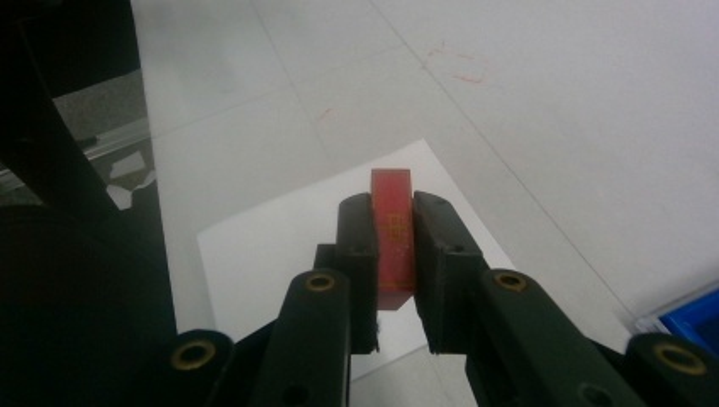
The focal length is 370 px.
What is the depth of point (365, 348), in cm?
7.9
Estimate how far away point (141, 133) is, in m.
1.060
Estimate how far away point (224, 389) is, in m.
0.053
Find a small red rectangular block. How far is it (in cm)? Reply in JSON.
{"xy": [392, 236], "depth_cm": 9.5}
